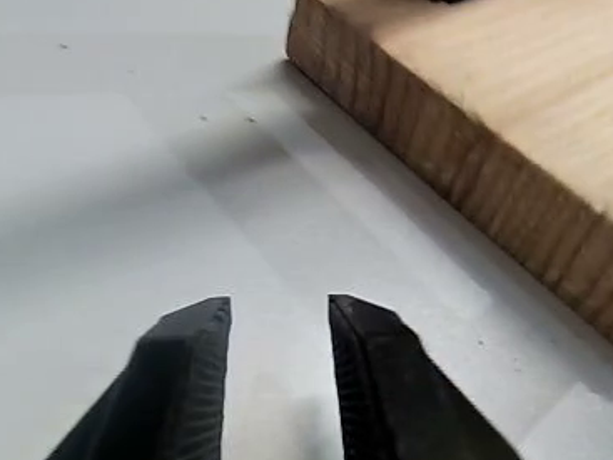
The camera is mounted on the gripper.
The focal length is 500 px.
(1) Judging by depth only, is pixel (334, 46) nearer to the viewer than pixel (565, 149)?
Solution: No.
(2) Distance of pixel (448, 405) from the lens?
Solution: I'd say 6.3cm.
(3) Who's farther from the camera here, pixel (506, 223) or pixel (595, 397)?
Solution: Pixel (506, 223), it's more distant.
